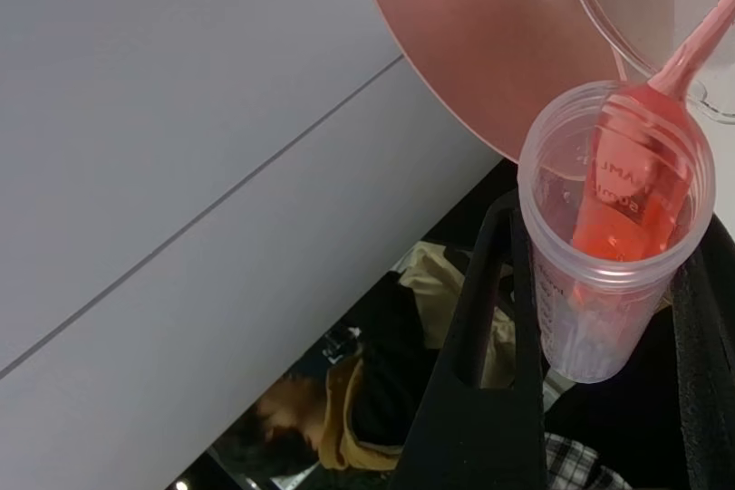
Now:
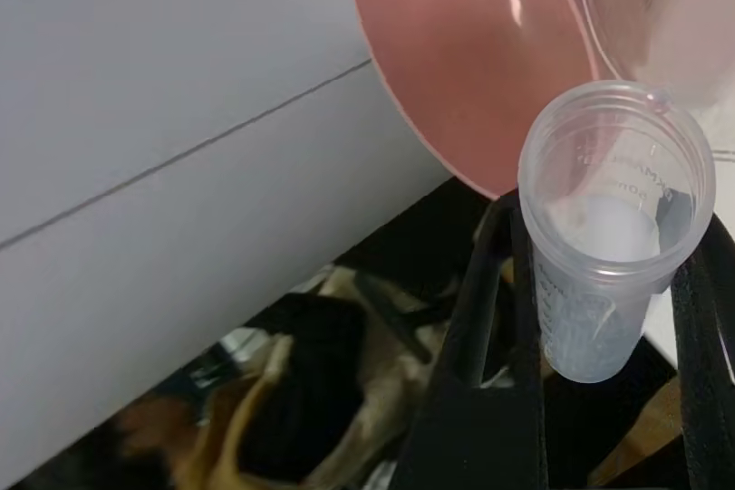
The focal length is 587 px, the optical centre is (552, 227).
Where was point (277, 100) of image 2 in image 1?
[329, 103]
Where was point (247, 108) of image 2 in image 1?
[302, 116]
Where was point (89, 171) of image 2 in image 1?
[173, 199]
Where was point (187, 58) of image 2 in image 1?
[236, 80]
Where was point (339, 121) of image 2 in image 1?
[393, 112]
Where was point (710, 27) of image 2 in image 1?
out of view
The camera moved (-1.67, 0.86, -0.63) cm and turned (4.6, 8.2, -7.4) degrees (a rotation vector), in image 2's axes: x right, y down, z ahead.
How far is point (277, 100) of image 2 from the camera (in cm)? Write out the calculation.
Match in image 1: (329, 103)
Lens distortion: small
Corrected for the turn = (329, 103) rotated by (-4.6, -8.2, 7.4) degrees = (248, 111)
Shift in x = 248 − 277 = -29 px
Pixels from centre = 248 − 552 = -304 px
Depth = (focal length × move right − pixels from centre × move ahead) ÷ shift = (587 × (-1.67) − (-304) × (-0.63)) ÷ (-29) = (-980.29 − 191.52) ÷ (-29) = -1171.81 ÷ (-29) = 40.4 cm
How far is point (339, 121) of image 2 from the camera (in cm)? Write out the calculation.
Match in image 1: (393, 112)
Lens distortion: small
Corrected for the turn = (393, 112) rotated by (-4.6, -8.2, 7.4) degrees = (316, 130)
Shift in x = 316 − 339 = -23 px
Pixels from centre = 316 − 552 = -236 px
Depth = (focal length × move right − pixels from centre × move ahead) ÷ shift = (587 × (-1.67) − (-236) × (-0.63)) ÷ (-23) = (-980.29 − 148.68) ÷ (-23) = -1128.97 ÷ (-23) = 49.1 cm
